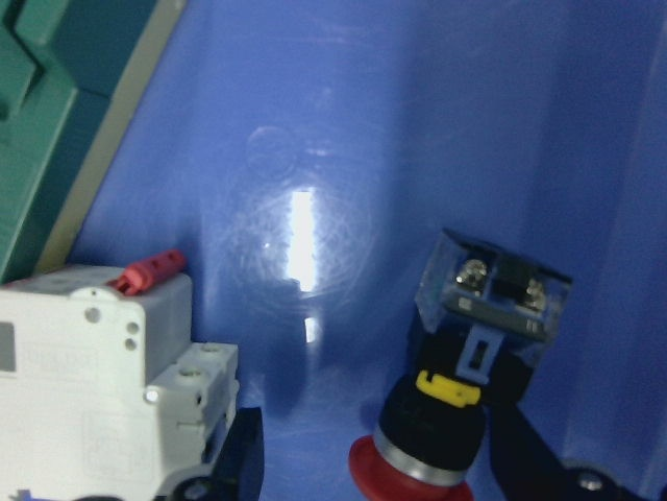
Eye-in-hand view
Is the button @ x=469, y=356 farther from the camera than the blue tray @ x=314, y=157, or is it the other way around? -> the blue tray
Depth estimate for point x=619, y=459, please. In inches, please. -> The depth is 6.1 inches.
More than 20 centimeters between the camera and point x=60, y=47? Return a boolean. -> false
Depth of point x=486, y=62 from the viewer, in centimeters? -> I'd estimate 13.9 centimeters.
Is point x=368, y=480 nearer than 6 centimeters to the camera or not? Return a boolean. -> false
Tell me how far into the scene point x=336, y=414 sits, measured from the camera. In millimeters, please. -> The camera is 161 millimeters from point x=336, y=414.
